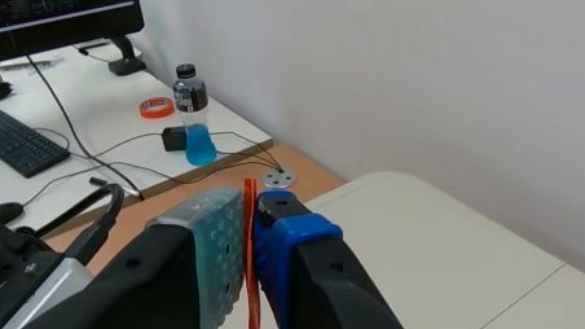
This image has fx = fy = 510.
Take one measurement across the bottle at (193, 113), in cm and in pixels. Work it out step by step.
Physical size: about 23.1 cm
Edge pixels: (186, 65), (201, 165)
Size in pixels = sqrt((201 - 186)^2 + (165 - 65)^2) = 101 px
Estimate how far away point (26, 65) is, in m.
1.741
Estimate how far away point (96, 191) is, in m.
1.066
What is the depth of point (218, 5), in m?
1.225
